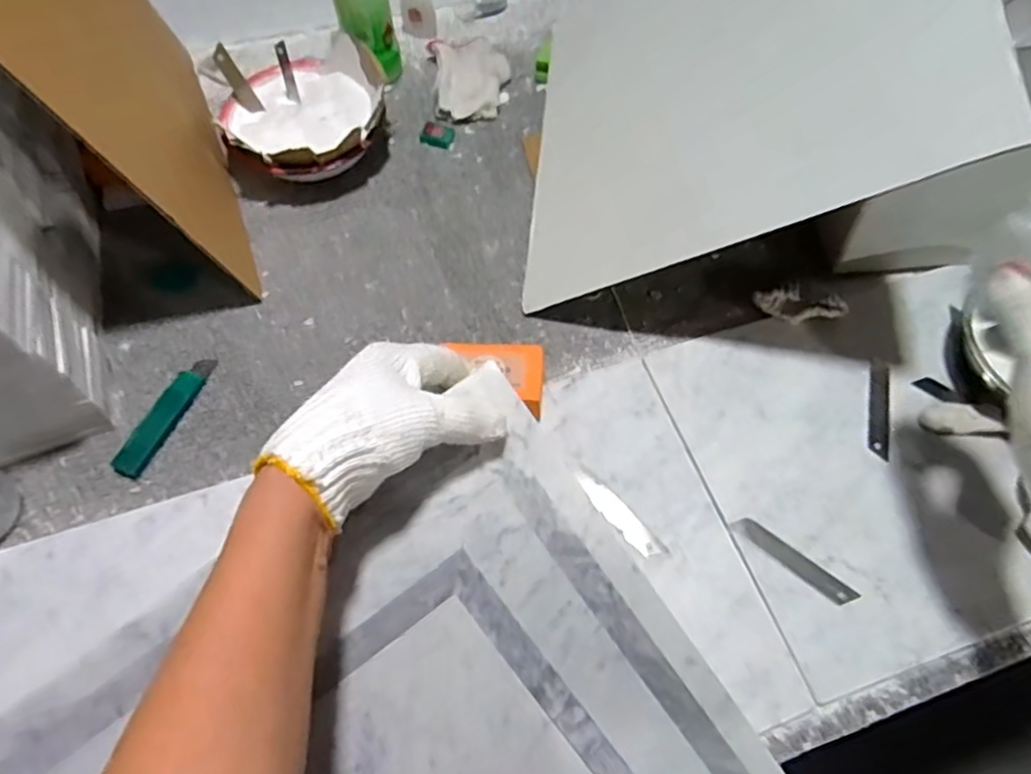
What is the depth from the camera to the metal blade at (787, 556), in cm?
51.7
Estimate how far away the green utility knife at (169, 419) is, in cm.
57.4
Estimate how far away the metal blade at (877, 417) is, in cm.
58.2
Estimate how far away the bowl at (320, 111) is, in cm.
71.6
